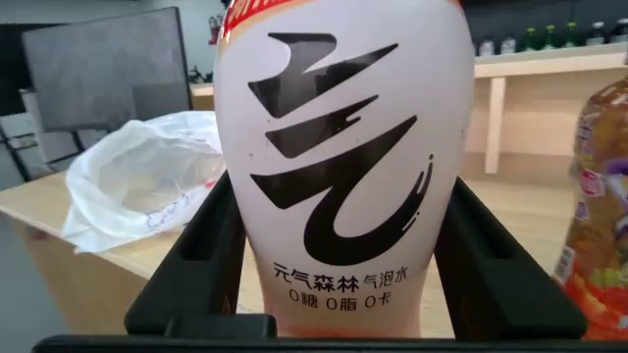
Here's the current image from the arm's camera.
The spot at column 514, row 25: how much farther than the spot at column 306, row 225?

163.8 cm

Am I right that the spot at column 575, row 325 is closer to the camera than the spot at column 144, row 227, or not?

Yes

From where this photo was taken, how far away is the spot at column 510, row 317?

6.4 cm

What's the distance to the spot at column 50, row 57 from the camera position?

90.5 cm

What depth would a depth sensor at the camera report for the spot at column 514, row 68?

47.0 cm

